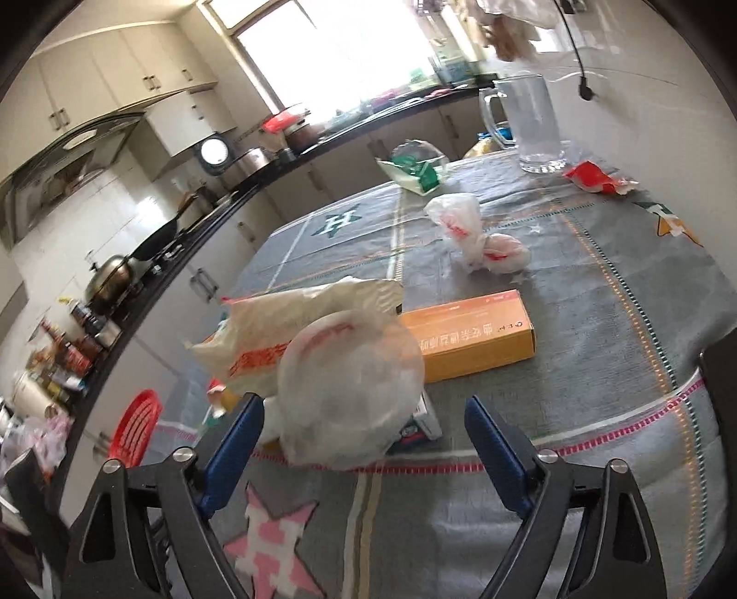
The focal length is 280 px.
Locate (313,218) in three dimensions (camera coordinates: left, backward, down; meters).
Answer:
(0.105, -0.569, -0.212)

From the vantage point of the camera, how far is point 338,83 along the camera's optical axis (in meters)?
1.419

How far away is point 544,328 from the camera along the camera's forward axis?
17.4cm

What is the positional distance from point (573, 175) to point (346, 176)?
4.352 ft

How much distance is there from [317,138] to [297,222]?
4.593ft

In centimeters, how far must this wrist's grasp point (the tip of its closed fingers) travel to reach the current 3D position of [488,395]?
8.8

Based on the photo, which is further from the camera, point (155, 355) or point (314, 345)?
point (155, 355)

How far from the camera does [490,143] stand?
2.176ft

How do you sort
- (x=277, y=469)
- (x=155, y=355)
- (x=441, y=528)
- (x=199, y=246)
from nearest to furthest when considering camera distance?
(x=441, y=528), (x=277, y=469), (x=155, y=355), (x=199, y=246)

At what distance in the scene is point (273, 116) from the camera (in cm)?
157.7

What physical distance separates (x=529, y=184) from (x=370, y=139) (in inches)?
46.25

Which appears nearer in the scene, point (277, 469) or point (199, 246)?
point (277, 469)

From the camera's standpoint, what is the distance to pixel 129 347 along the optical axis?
71.7cm

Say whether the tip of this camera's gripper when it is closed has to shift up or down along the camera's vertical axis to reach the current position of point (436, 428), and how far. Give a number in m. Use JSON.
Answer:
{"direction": "down", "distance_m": 0.028}

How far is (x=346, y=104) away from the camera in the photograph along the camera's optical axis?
152.3cm

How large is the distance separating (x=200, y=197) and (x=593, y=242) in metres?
2.031

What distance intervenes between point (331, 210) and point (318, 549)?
0.559m

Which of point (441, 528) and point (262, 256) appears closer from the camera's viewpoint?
point (441, 528)

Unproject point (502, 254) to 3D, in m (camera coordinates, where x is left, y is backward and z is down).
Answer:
(-0.114, -0.207, -0.052)

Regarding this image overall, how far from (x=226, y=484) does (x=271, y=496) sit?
137 mm

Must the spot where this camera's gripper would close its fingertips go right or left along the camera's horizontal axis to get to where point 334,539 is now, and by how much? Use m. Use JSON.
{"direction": "left", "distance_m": 0.019}

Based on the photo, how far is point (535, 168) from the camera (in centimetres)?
32.3

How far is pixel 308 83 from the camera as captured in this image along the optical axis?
1436 mm

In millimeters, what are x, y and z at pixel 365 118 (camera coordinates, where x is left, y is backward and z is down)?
(-12, -1481, -1280)

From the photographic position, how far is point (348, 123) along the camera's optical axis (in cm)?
156.4

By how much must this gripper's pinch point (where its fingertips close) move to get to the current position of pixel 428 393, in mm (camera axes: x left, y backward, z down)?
(-44, -58, 16)

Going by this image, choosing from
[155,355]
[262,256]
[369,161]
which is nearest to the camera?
[262,256]
